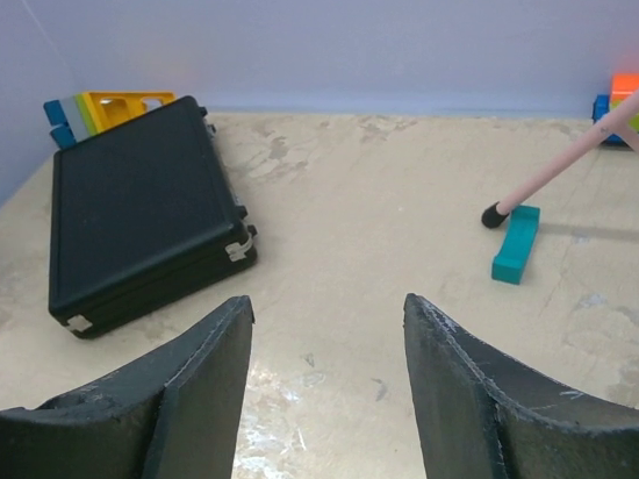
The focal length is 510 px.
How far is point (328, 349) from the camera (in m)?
0.453
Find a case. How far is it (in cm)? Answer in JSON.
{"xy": [153, 235], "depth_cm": 51.4}
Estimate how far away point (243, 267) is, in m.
0.535
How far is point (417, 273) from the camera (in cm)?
48.4
